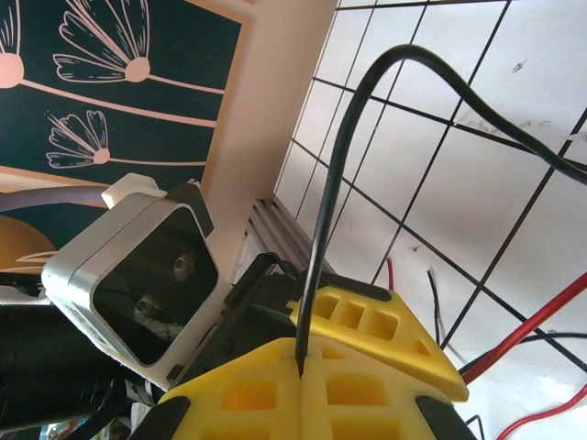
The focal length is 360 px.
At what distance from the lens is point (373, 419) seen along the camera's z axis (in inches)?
2.27

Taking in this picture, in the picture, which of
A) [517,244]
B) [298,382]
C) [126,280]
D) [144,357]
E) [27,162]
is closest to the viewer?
[298,382]

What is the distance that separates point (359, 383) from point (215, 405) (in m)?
0.03

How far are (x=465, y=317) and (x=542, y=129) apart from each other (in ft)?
0.47

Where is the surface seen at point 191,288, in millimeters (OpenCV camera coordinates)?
(-38, 24, 136)

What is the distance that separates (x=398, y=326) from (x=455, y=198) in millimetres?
205

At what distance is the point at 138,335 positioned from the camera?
0.12 metres

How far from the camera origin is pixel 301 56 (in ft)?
2.00

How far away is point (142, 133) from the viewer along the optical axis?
0.59m

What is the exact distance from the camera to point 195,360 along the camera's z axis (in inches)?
5.74

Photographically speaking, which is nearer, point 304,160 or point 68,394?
point 68,394

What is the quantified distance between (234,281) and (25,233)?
367 mm

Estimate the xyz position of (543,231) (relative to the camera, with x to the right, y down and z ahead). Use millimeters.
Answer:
(163, 5, 233)

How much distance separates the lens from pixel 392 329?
0.431 ft

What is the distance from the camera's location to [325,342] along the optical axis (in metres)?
0.09

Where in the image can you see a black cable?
(323, 229)

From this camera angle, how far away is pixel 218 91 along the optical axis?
0.60m

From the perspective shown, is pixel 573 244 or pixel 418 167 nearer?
pixel 573 244
